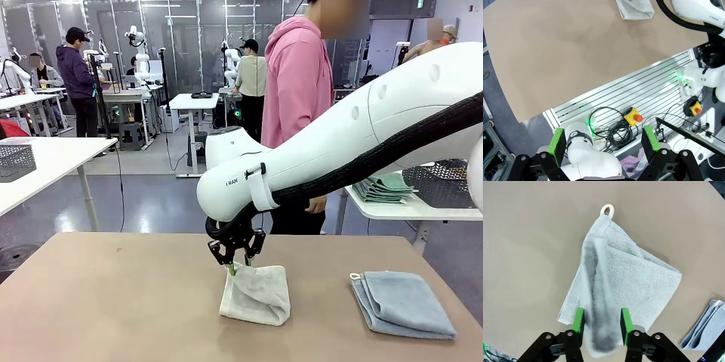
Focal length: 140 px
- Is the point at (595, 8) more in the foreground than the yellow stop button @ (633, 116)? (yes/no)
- Yes
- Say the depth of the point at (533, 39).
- 48.1 cm
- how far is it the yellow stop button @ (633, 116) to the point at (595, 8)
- 56.9 cm
